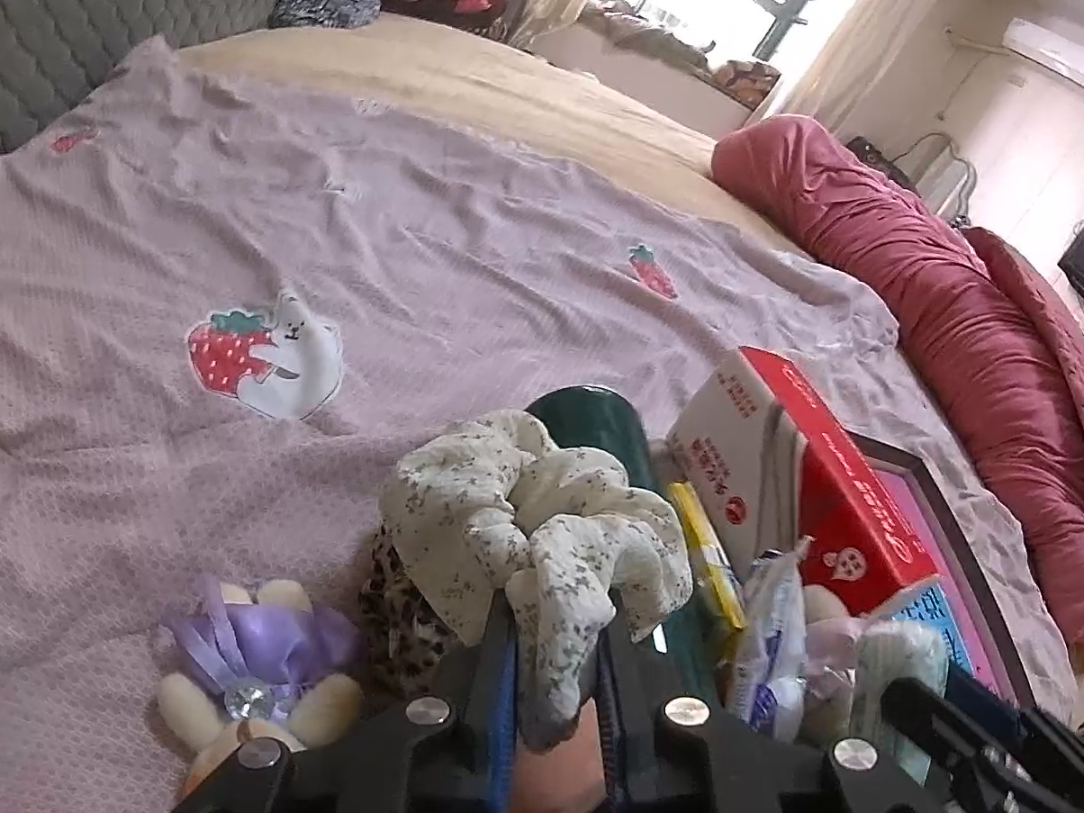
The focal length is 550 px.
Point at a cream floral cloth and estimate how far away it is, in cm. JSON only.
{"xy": [489, 509], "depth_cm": 13.4}
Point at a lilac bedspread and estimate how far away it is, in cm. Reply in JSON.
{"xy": [94, 501], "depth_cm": 15.4}
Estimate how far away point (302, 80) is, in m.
0.540
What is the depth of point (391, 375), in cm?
28.6
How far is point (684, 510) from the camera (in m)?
0.232
